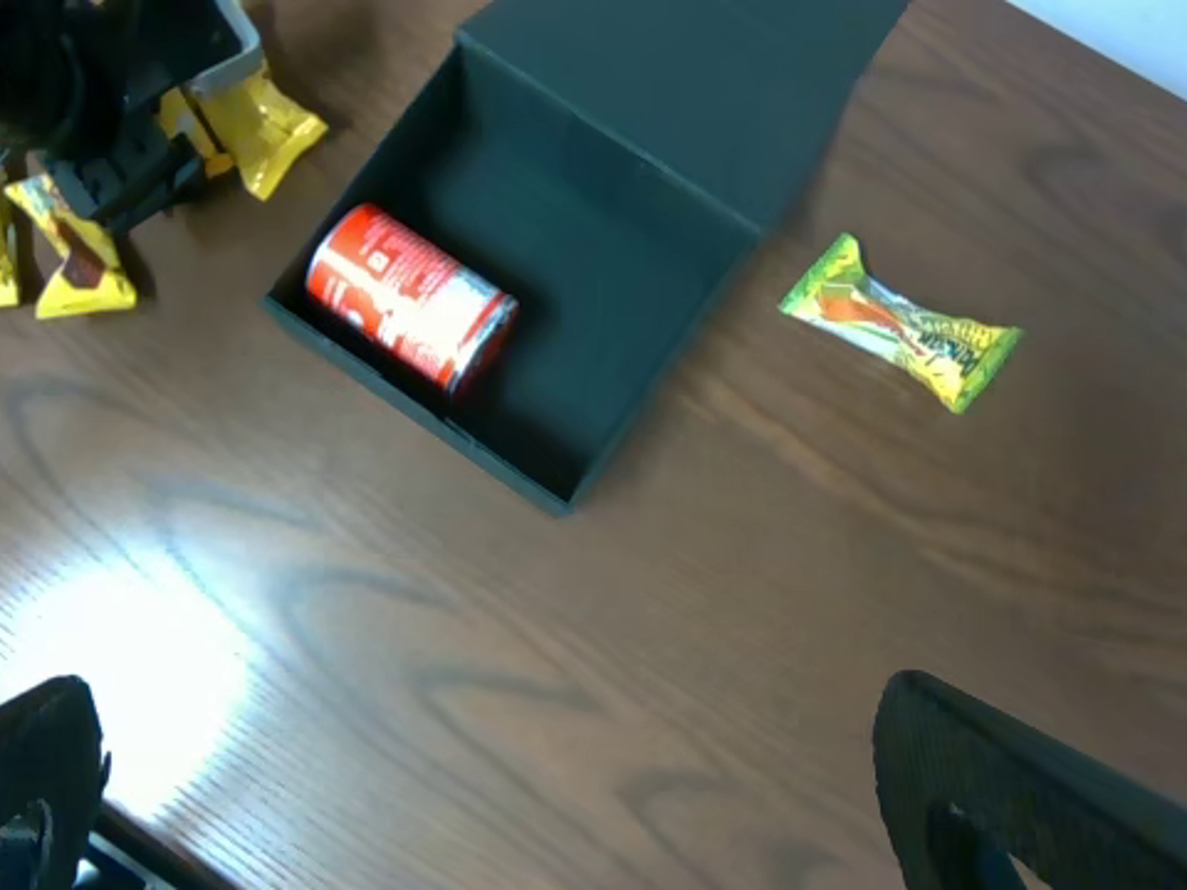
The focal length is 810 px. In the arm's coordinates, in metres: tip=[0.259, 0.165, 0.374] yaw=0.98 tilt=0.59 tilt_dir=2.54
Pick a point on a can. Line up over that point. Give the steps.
Can: at (424, 307)
Where the gripper would land: (473, 604)
Offset right in the image ≈ -0.027 m
Offset up in the image ≈ 0.157 m
Image right, in the arm's axes = (cos(yaw), sin(yaw)) = (cos(0.98), sin(0.98)) = (0.557, 0.830)
Image up, in the arm's axes = (-sin(yaw), cos(yaw)) = (-0.830, 0.557)
Move = offset right × image right + offset up × image up = -0.027 × (0.557, 0.830) + 0.157 × (-0.830, 0.557) = (-0.145, 0.065) m
New position = tip + move = (0.259, 0.165) + (-0.145, 0.065) = (0.114, 0.230) m
Length of the move = √((-0.145)² + 0.065²) = 0.159 m
Lined up before the move (within 0.02 m)? 0.159 ≥ 0.02, so no
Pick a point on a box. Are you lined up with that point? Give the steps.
Box: at (594, 159)
Where the gripper would land: (473, 604)
Offset right in the image ≈ 0.068 m
Offset up in the image ≈ 0.249 m
Image right, in the arm's axes = (cos(yaw), sin(yaw)) = (cos(0.98), sin(0.98)) = (0.557, 0.830)
Image up, in the arm's axes = (-sin(yaw), cos(yaw)) = (-0.830, 0.557)
Move = offset right × image right + offset up × image up = 0.068 × (0.557, 0.830) + 0.249 × (-0.830, 0.557) = (-0.169, 0.195) m
New position = tip + move = (0.259, 0.165) + (-0.169, 0.195) = (0.090, 0.360) m
Length of the move = √((-0.169)² + 0.195²) = 0.258 m
Lined up (within 0.02 m)? 0.258 ≥ 0.02, so no
